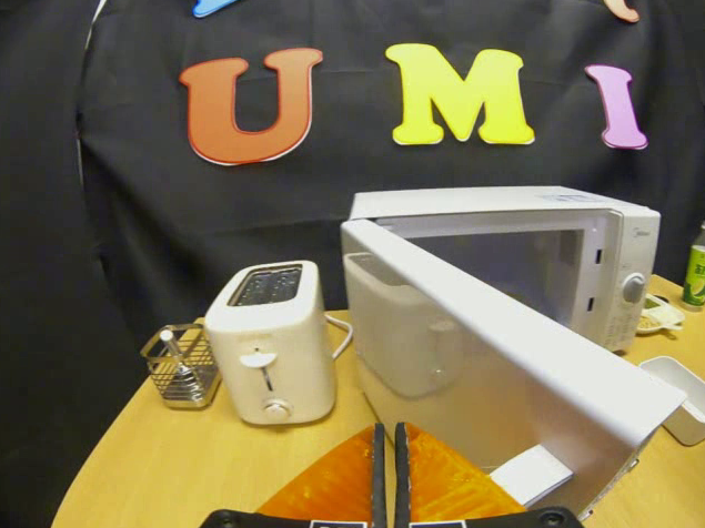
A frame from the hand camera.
Euclidean distance the spot at (219, 216) to the spot at (674, 195) (inches) = 44.9
estimated 3D distance, the spot at (192, 286) to the spot at (149, 108) (inches) = 17.8
nearer to lens (the spot at (219, 216) / the spot at (482, 440)) = spot at (482, 440)
distance between the spot at (482, 440) and the spot at (195, 125) (inches) = 29.4
